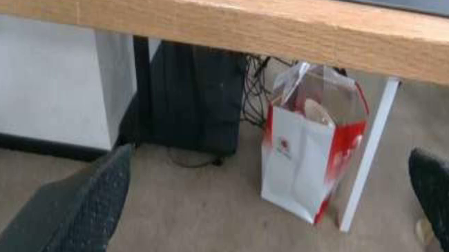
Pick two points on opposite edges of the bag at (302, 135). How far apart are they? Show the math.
True size ~ 28.0 cm
Edges: (267, 117), (349, 160)
Size in pixels = sqrt((349 - 267)**2 + (160 - 117)**2) = 93 px
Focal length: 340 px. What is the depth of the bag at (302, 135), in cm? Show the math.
Depth = focal length * true size / size in pixels = 340 * 28.0 / 93 = 102.4 cm
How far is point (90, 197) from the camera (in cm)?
9.6
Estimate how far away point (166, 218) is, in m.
1.142
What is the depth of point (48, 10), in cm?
21.5
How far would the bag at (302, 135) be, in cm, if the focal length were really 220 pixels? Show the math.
Depth = focal length * true size / size in pixels = 220 * 28.0 / 93 = 66.2 cm
